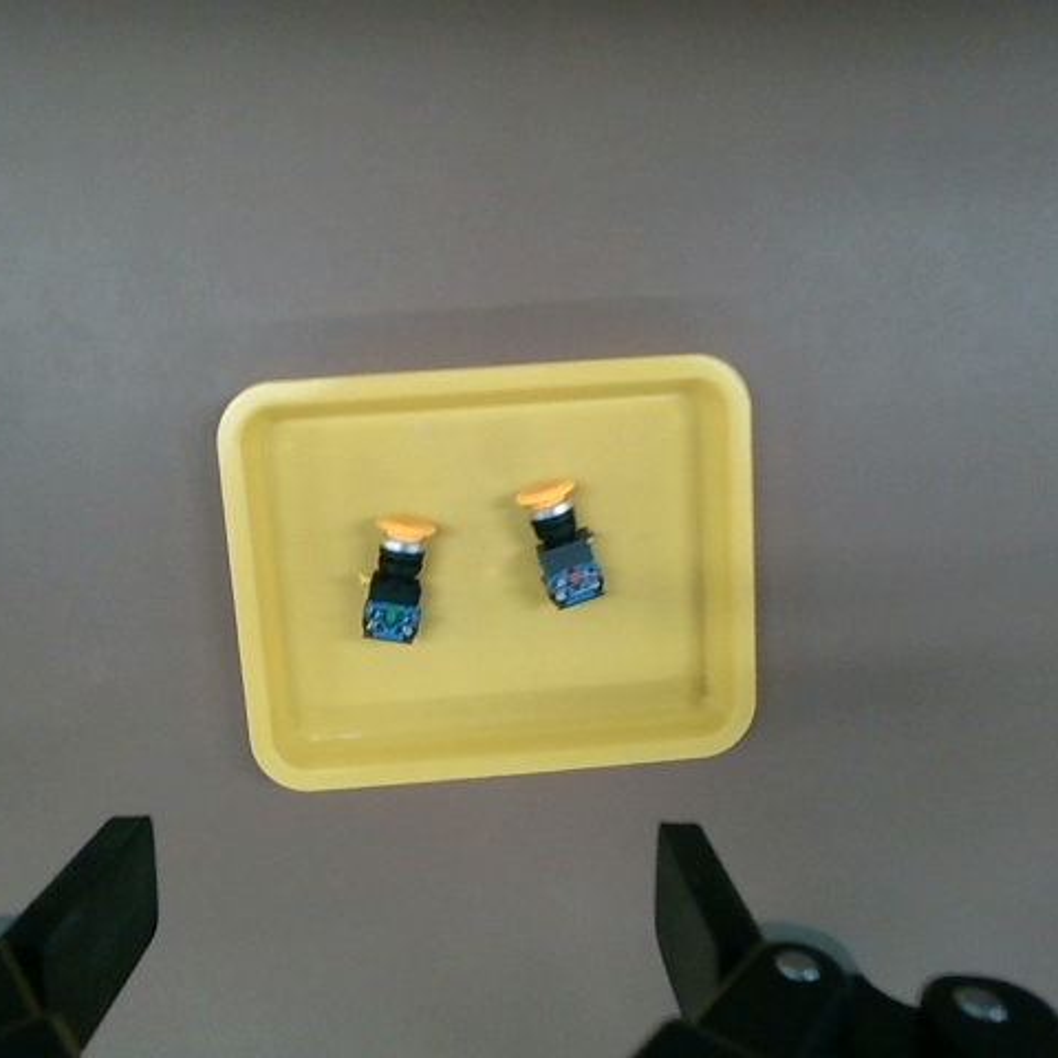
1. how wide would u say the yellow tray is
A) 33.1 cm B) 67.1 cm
A
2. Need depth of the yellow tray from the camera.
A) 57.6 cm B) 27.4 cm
A
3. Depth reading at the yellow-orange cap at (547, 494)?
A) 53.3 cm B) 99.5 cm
A
